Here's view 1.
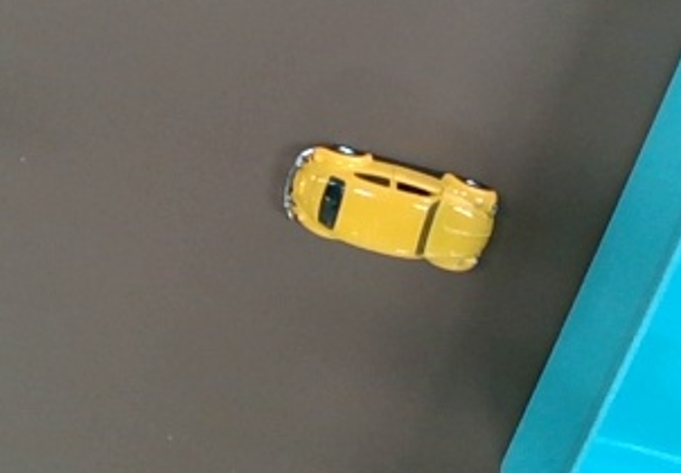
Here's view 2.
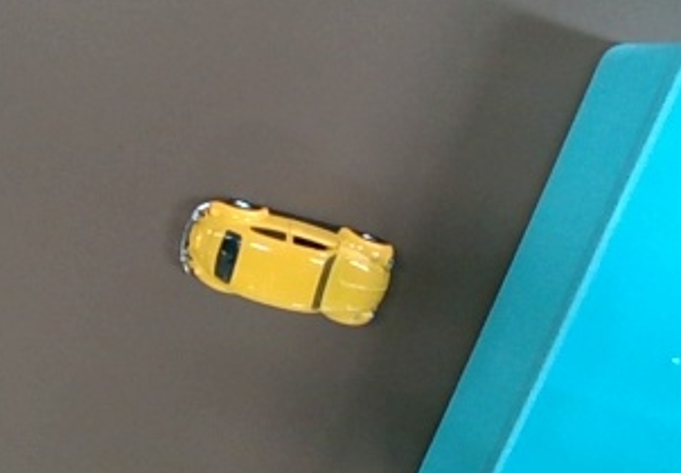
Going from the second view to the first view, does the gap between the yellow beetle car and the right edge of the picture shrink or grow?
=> Shrink.
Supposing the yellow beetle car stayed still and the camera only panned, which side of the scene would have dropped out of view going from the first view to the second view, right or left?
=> Left.
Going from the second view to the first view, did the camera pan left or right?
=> Left.
